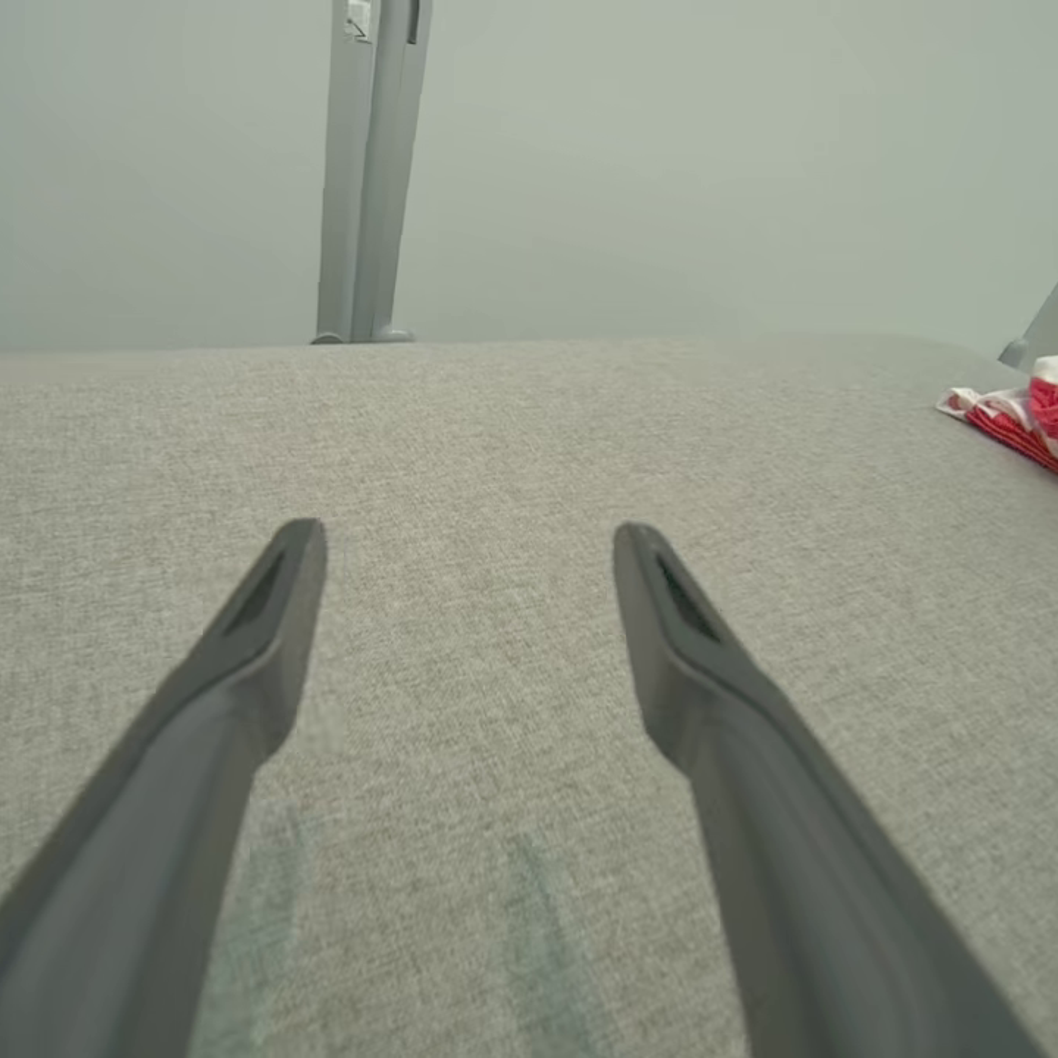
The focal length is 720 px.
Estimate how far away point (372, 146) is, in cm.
56.9
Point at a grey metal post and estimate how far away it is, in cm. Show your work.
Position in the image: (362, 269)
Edges: (326, 169), (409, 173)
Apparent span = √((409 - 326)² + (173 - 169)²) = 83 px
Actual span ≈ 6.8 cm
Depth = focal length × actual span / apparent span = 720 × 6.8 / 83 = 59.0 cm
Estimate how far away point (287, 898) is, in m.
0.13
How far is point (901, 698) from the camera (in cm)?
19.3
